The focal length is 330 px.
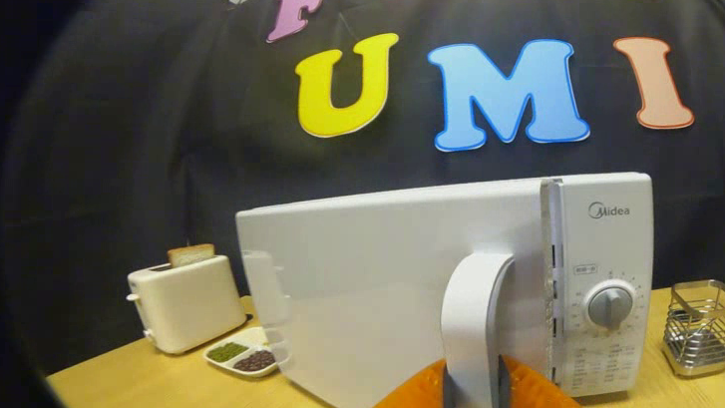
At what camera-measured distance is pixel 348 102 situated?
30.80 inches

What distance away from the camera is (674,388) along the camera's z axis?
0.471 ft

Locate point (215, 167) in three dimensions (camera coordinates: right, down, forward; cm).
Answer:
(-47.8, -13.7, 96.5)

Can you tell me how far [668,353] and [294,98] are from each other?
0.983 metres

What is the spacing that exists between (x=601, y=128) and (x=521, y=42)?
0.296 m

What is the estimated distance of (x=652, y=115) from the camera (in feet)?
1.518

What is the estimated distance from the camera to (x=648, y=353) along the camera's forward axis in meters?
0.215

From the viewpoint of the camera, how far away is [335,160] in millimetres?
787

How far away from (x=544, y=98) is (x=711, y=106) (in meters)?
0.419

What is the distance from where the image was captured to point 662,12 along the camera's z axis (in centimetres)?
42.8

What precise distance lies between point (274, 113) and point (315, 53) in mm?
221

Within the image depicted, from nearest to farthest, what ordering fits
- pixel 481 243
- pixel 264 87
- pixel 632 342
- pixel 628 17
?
pixel 481 243 < pixel 632 342 < pixel 628 17 < pixel 264 87

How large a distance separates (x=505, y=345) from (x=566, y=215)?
126 millimetres

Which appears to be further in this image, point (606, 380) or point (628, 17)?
point (628, 17)

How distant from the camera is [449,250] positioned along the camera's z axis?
0.134m

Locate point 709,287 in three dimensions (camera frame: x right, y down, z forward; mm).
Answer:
(394, 109, 206)

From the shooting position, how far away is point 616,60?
1.637ft

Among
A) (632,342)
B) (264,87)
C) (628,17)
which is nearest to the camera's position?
(632,342)

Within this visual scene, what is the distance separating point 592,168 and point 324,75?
2.331 ft

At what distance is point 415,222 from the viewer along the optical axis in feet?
0.477

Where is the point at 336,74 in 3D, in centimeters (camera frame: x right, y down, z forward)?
(-9.3, -38.6, 80.8)

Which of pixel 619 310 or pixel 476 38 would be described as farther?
pixel 476 38

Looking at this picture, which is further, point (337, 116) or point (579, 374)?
point (337, 116)
